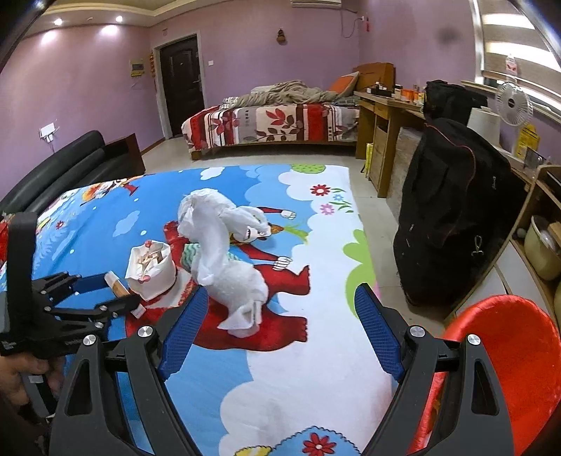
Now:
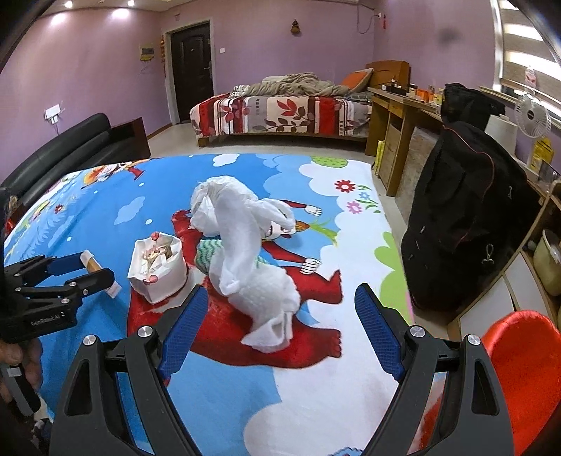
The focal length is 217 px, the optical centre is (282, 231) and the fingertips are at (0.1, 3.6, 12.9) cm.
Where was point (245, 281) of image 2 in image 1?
[218, 275]
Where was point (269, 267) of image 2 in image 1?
[239, 263]
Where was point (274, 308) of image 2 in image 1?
[242, 296]
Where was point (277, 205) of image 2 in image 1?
[252, 212]
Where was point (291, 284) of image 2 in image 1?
[258, 277]
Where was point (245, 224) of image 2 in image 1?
[216, 227]
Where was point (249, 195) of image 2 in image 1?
[227, 204]
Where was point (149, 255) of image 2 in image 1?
[143, 260]
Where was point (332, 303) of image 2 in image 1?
[300, 295]
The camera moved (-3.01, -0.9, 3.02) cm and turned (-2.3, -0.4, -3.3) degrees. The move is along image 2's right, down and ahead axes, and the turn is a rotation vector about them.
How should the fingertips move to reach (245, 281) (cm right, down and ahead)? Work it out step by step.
In image 1: (218, 275)
Lens distortion: too large to triangulate
Depth ~ 15.2 cm
Right of the camera = (x - centre x) * depth / focal length = (245 - 282) * 15.2 / 217 = -2.6 cm
Down from the camera = (y - centre y) * depth / focal length = (281 - 231) * 15.2 / 217 = 3.5 cm
From the fingertips = (right, down, depth) - fingertips = (-2.6, 3.5, 15.2) - (0.1, 3.6, 12.9) = (-2.7, -0.1, 2.3) cm
Between the fingers? no
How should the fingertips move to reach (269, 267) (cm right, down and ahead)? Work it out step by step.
In image 1: (239, 263)
Lens distortion: small
Corrected for the turn = (239, 263) rotated by (2.3, 0.4, 3.3) degrees = (239, 252)
Shift in x = 239 - 269 = -30 px
Pixels from centre = 239 - 282 = -43 px
Depth = (focal length * move right - pixels from centre * move ahead) / shift = (217 * (-3.01) - (-43) * 3.02) / (-30) = (-653.17 - (-129.86)) / (-30) = -523.31 / (-30) = 17.4 cm
Right of the camera = (x - centre x) * depth / focal length = (269 - 282) * 17.4 / 217 = -1.0 cm
Down from the camera = (y - centre y) * depth / focal length = (267 - 231) * 17.4 / 217 = 2.9 cm
From the fingertips = (right, down, depth) - fingertips = (-1.0, 2.9, 17.4) - (0.1, 3.6, 12.9) = (-1.1, -0.7, 4.5) cm
Between the fingers? no
